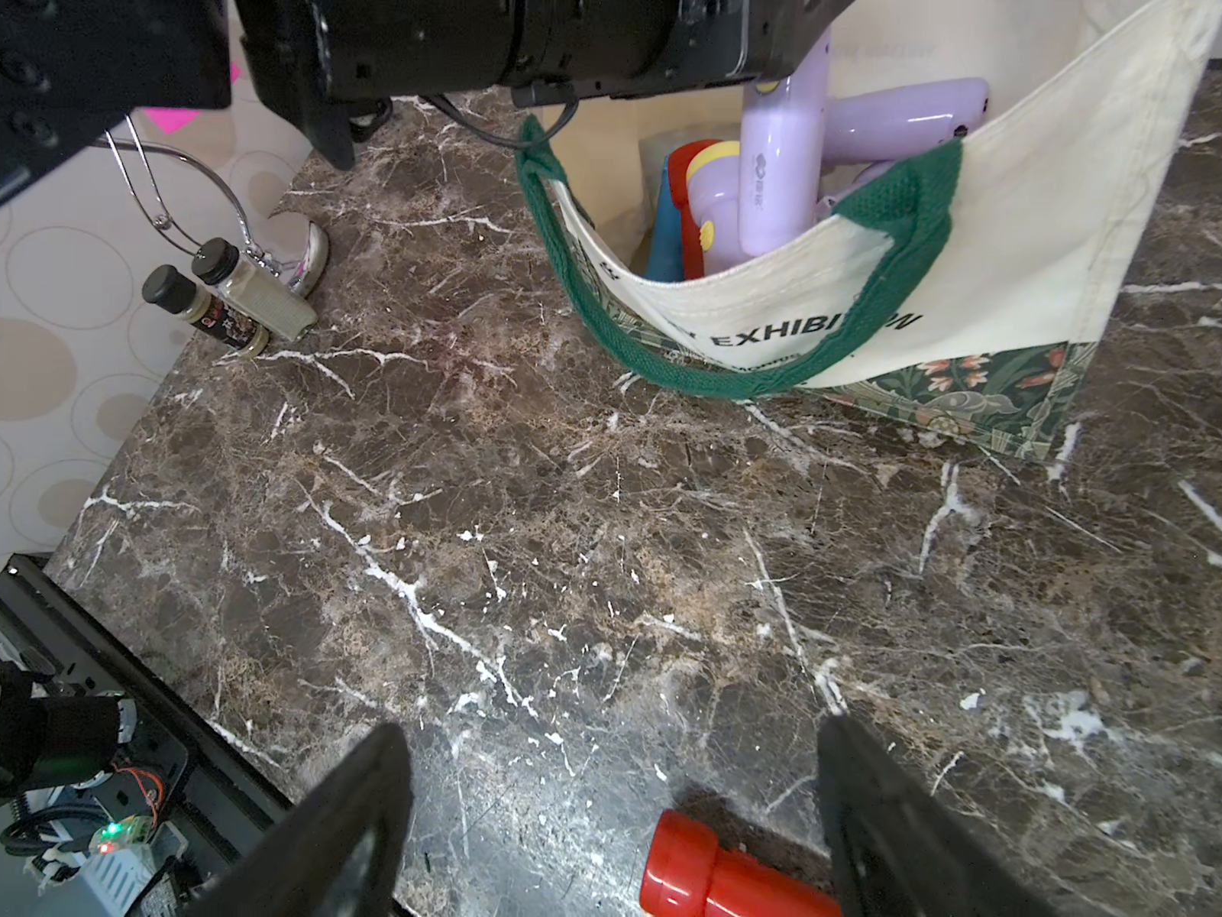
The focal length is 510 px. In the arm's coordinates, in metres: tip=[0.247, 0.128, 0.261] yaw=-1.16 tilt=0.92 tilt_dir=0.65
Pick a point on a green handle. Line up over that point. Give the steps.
Green handle: at (902, 205)
Where the gripper would land: (736, 717)
Gap right in the image ≈ 0.080 m
Gap up in the image ≈ 0.133 m
Image right, in the arm's axes = (cos(yaw), sin(yaw)) = (cos(-1.16), sin(-1.16)) = (0.399, -0.917)
Image up, in the arm's axes = (-sin(yaw), cos(yaw)) = (0.917, 0.399)
Move = gap right × image right + gap up × image up = 0.080 × (0.399, -0.917) + 0.133 × (0.917, 0.399) = (0.154, -0.020) m
Goal = tip + move = (0.247, 0.128) + (0.154, -0.020) = (0.401, 0.108) m
Length of the move = √(0.154² + (-0.020)²) = 0.155 m
Lined up already (within 0.02 m)? 0.155 ≥ 0.02, so no
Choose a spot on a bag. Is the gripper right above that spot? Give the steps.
Bag: at (932, 307)
Where the gripper would land: (736, 717)
Gap right in the image ≈ 0.109 m
Gap up in the image ≈ 0.153 m
Image right, in the arm's axes = (cos(yaw), sin(yaw)) = (cos(-1.16), sin(-1.16)) = (0.399, -0.917)
Image up, in the arm's axes = (-sin(yaw), cos(yaw)) = (0.917, 0.399)
Move = gap right × image right + gap up × image up = 0.109 × (0.399, -0.917) + 0.153 × (0.917, 0.399) = (0.184, -0.039) m
Goal = tip + move = (0.247, 0.128) + (0.184, -0.039) = (0.431, 0.089) m
Length of the move = √(0.184² + (-0.039)²) = 0.188 m
Lined up (within 0.02 m)? 0.188 ≥ 0.02, so no
